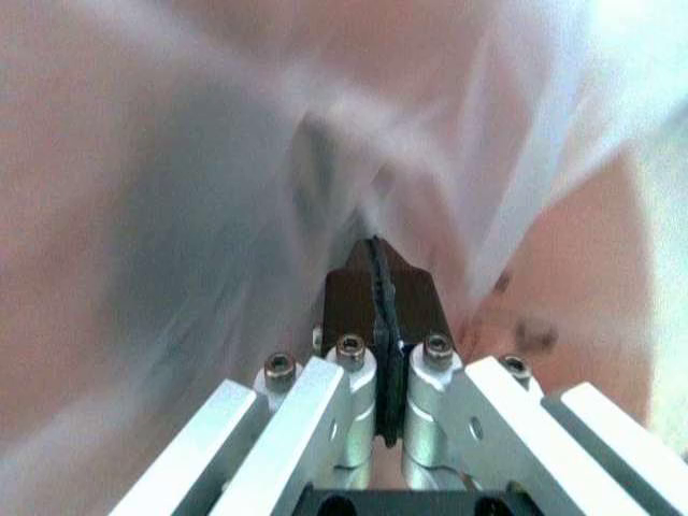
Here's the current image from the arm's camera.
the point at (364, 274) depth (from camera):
12.3 cm
